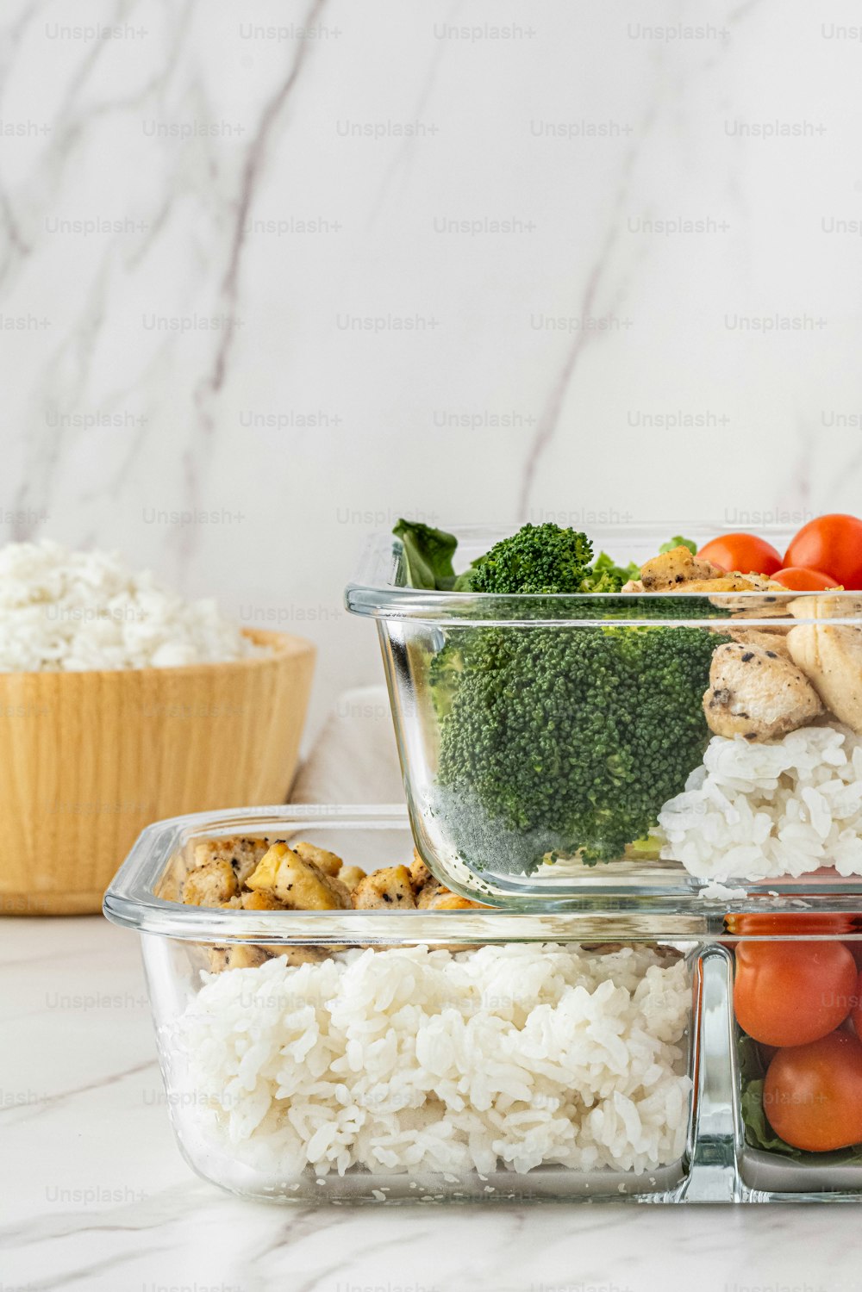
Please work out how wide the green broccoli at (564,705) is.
7.5 centimetres or so.
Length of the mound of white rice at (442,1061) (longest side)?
I make the mound of white rice at (442,1061) about 11.3 centimetres.
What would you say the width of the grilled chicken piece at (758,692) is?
The grilled chicken piece at (758,692): about 2.5 centimetres.
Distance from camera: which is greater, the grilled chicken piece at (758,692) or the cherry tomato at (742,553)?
That's the cherry tomato.
